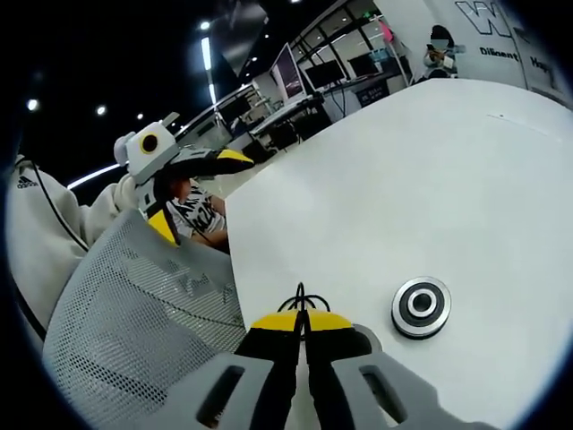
From where the picture was taken, pixel (175, 112) is about 376.7 cm away.
For pixel (273, 282) versus pixel (260, 259), the deeper object is pixel (260, 259).
The Euclidean distance from pixel (175, 112) to pixel (200, 94) measures 84.2 cm.
Between pixel (398, 150) and pixel (202, 135), the one closer to the camera is pixel (398, 150).
Between pixel (146, 232) and pixel (200, 94), the one lying at greater depth is pixel (200, 94).
The straight-line distance between pixel (146, 232) and pixel (260, 259) is 17.1 cm.
